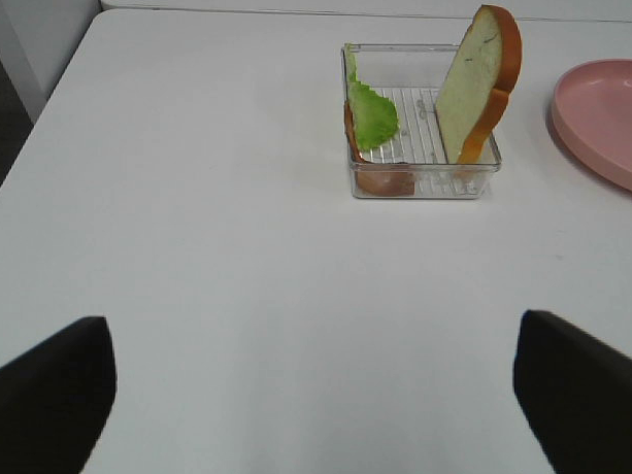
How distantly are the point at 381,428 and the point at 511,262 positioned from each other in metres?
0.19

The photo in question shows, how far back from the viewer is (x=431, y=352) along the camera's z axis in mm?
385

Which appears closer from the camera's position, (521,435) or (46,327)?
(521,435)

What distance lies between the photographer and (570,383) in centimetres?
10.1

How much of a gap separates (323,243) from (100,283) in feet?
0.61

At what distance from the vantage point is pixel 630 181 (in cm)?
47.7

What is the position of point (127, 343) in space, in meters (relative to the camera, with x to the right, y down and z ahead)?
(-0.140, 0.079, 0.383)

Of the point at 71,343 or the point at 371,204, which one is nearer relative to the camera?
the point at 71,343

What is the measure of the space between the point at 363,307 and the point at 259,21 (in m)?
0.45

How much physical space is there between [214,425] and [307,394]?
0.215 ft

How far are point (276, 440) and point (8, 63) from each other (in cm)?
48.6

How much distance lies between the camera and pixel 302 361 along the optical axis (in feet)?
1.24

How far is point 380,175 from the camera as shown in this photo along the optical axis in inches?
17.97

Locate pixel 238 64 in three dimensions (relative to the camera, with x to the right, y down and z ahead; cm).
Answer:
(-9.3, -20.8, 60.7)

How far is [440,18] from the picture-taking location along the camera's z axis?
0.69 m

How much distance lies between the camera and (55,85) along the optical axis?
598mm

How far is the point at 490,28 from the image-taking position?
16.84 inches

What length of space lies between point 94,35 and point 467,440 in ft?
2.02

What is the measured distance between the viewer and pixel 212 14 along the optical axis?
2.217ft

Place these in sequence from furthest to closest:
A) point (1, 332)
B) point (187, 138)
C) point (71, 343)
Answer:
point (187, 138) > point (1, 332) > point (71, 343)

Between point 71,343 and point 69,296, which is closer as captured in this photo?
point 71,343

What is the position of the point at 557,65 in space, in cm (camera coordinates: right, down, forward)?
(29.6, -21.1, 62.3)

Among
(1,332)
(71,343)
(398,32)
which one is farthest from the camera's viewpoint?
(398,32)
